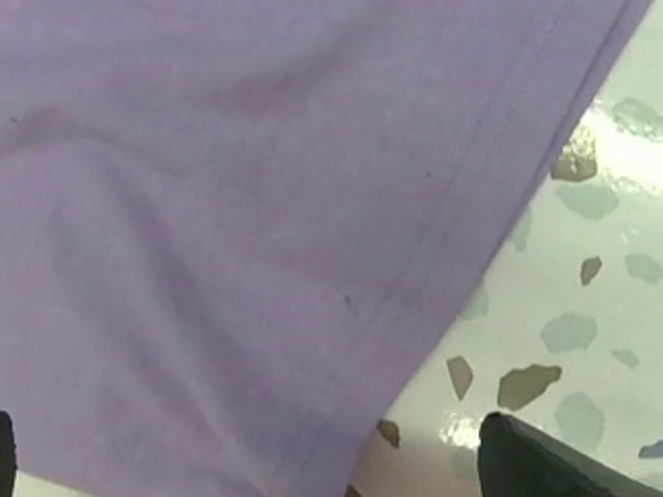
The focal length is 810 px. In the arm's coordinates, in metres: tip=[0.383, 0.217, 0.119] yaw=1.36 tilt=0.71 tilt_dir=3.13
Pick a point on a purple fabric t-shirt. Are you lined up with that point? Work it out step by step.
Purple fabric t-shirt: at (127, 140)
Spot straight below the gripper: (305, 333)
Error right in the picture ≈ -0.055 m
Error up in the picture ≈ 0.060 m
Picture right, in the arm's axes = (cos(yaw), sin(yaw)) = (cos(1.36), sin(1.36)) = (0.209, 0.978)
Picture up, in the arm's axes = (-sin(yaw), cos(yaw)) = (-0.978, 0.209)
Move = error right * picture right + error up * picture up = -0.055 * (0.209, 0.978) + 0.060 * (-0.978, 0.209) = (-0.070, -0.041) m
New position = tip + move = (0.383, 0.217) + (-0.070, -0.041) = (0.313, 0.176) m
Distance to move = sqrt((-0.070)^2 + (-0.041)^2) = 0.081 m
Lined up (within 0.02 m)? 0.081 >= 0.02, so no
